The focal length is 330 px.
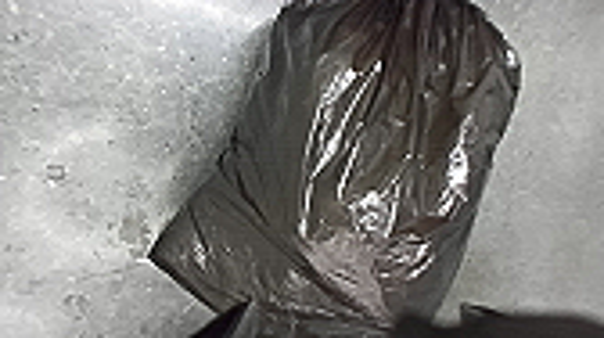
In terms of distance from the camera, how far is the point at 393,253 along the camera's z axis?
0.654 ft

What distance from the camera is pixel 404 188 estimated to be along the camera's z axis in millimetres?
203

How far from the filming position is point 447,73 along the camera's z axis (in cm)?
23.8

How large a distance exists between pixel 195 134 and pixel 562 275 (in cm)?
84.9

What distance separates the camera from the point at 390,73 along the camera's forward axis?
8.71 inches

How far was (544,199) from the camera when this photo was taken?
0.67m

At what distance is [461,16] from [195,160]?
0.29 m

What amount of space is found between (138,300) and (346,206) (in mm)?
298

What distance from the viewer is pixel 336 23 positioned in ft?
0.72

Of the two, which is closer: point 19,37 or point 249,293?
point 249,293

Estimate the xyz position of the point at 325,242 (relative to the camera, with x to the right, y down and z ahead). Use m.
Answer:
(0.014, 0.044, 0.194)

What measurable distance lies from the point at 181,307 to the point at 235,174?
225 mm

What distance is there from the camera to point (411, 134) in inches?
8.52

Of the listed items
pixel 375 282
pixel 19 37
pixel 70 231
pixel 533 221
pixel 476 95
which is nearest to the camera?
pixel 375 282

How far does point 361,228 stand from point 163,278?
278 mm

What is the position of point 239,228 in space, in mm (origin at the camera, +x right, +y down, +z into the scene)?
(-47, 44, 243)

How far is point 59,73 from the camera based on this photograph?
311 mm

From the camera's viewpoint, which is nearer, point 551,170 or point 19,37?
point 19,37

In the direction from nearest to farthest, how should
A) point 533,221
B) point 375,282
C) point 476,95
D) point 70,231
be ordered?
point 375,282
point 476,95
point 70,231
point 533,221

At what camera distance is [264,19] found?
0.38 meters

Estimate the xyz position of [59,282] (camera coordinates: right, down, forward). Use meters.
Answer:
(-0.247, 0.115, 0.332)

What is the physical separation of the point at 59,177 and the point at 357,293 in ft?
1.00
